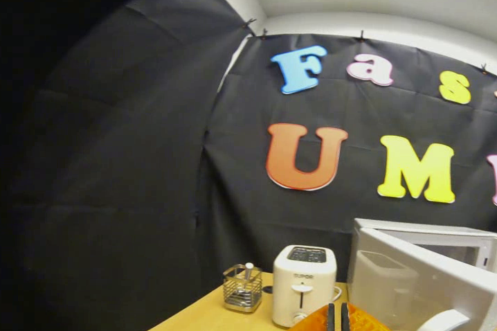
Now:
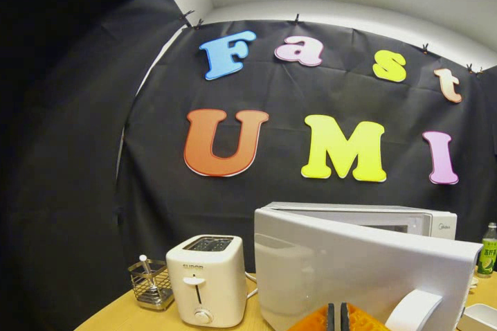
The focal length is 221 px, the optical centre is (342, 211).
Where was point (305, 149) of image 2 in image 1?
[382, 168]
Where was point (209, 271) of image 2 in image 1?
[317, 280]
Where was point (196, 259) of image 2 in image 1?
[305, 269]
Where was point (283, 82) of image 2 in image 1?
[358, 100]
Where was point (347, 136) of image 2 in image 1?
[420, 158]
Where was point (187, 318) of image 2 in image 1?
[283, 321]
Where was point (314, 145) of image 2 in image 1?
[390, 164]
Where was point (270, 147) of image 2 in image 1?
[349, 165]
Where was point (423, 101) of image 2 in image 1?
[487, 124]
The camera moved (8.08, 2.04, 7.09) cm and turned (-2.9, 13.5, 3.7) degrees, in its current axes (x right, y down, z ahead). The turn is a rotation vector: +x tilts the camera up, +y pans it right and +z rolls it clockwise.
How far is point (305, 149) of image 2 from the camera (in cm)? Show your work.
In image 1: (382, 168)
Lens distortion: too large to triangulate
Estimated depth: about 75.9 cm
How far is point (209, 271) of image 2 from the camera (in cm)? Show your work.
In image 1: (317, 280)
Lens distortion: too large to triangulate
Estimated depth: about 27.8 cm
